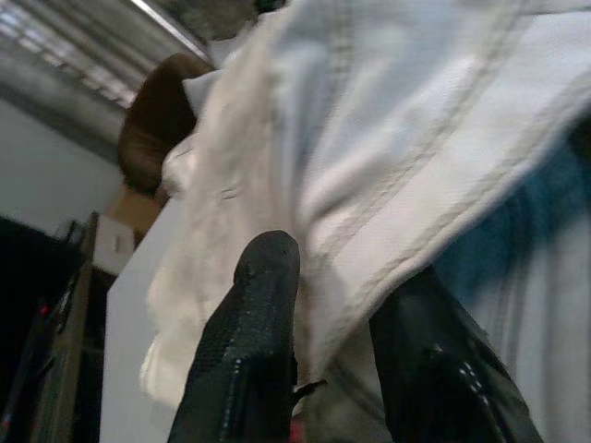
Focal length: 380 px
- How far do you reckon the spot at (332,356) is from the spot at (491,56)? (in mm)
- about 78 millimetres
- Guess how far the spot at (389,125) is from the lens. (in mm)
- about 97 millimetres
- Estimate depth: the spot at (491,56). (in mm)
- about 85 millimetres
- distance camera the spot at (416,228)
(in mm)
- about 74 millimetres
- The spot at (390,96) is less than 54 millimetres from camera, true? Answer yes or no.
- no
